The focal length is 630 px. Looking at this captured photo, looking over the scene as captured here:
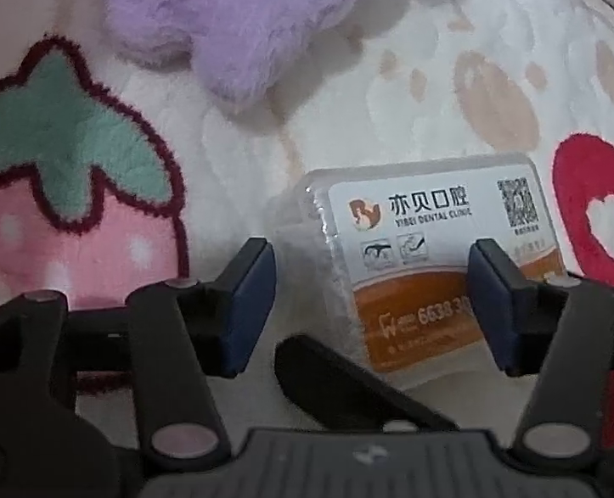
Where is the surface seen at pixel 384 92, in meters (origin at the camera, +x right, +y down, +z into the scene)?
(0.025, -0.050, 0.197)

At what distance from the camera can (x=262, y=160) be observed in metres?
0.169

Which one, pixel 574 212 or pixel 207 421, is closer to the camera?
pixel 207 421

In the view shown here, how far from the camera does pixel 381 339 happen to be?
153 mm

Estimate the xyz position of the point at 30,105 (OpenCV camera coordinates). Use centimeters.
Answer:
(-6.6, -3.1, 13.7)

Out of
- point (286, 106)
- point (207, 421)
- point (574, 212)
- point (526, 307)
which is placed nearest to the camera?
point (207, 421)

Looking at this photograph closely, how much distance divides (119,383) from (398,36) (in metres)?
0.144

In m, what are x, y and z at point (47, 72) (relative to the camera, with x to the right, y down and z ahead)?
(-0.064, -0.040, 0.140)

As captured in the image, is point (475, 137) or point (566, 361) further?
point (475, 137)

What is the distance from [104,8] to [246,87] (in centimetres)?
4.6

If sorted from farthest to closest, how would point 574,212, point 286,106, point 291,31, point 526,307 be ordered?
1. point 574,212
2. point 286,106
3. point 291,31
4. point 526,307

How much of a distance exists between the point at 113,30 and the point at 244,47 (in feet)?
0.110

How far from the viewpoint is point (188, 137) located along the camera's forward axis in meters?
0.158

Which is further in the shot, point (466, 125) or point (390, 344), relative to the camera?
point (466, 125)

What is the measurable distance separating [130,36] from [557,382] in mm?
120

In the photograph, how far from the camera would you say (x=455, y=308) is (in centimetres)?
16.3

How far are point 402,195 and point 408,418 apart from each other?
0.210 ft

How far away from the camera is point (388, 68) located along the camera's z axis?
7.88 inches

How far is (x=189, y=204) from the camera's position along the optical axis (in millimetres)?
155

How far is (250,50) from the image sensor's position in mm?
140

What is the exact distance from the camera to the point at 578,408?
0.070 meters

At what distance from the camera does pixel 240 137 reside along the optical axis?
0.166 metres

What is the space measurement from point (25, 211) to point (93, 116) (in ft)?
0.096
